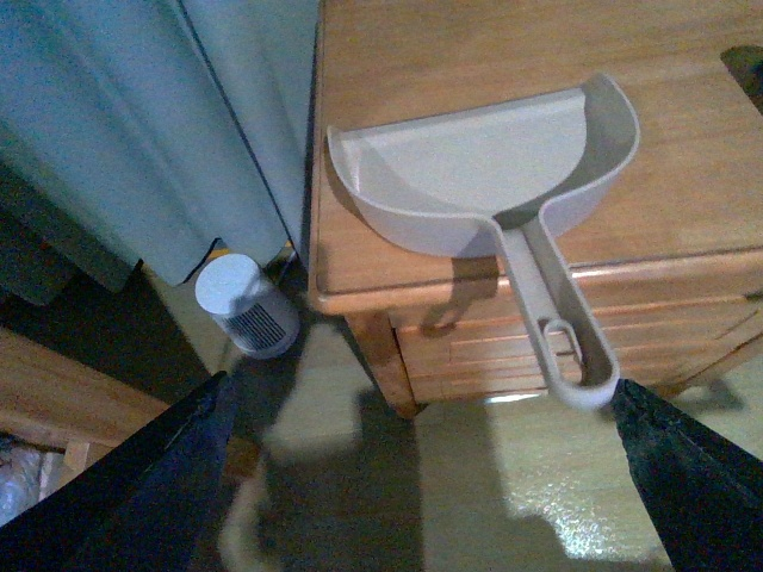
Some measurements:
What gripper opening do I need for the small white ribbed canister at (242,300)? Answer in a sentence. Measured across, the small white ribbed canister at (242,300) comes to 10.4 cm.
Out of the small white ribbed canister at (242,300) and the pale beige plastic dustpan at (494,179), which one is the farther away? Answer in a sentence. Of the small white ribbed canister at (242,300) and the pale beige plastic dustpan at (494,179), the camera is farther from the small white ribbed canister.
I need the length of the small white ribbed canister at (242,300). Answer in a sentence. Tip to tip, the small white ribbed canister at (242,300) measures about 20.5 cm.
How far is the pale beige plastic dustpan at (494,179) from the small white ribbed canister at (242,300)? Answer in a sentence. The vector from the pale beige plastic dustpan at (494,179) to the small white ribbed canister at (242,300) has a length of 47.5 cm.
